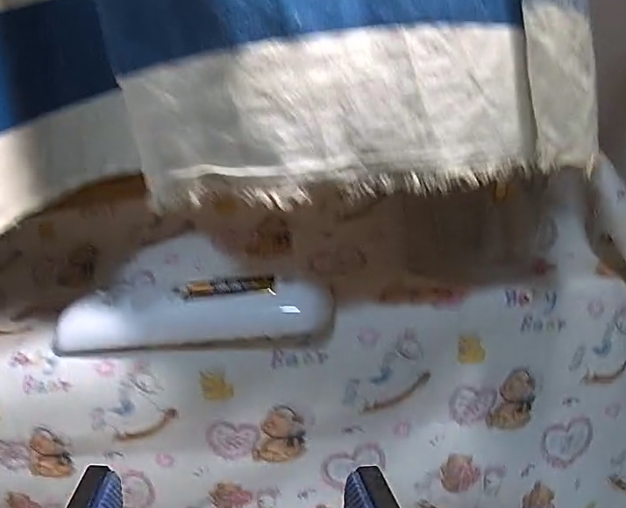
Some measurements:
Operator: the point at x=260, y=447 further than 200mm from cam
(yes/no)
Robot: Yes.
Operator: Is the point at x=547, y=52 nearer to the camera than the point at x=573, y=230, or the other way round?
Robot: point at x=547, y=52
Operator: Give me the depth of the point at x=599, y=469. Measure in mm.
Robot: 283
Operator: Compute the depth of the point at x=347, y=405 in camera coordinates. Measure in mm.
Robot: 268
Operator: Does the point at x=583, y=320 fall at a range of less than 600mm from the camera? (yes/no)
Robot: Yes.
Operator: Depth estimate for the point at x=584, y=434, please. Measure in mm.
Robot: 281
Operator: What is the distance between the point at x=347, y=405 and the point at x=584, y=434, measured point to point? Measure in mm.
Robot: 150
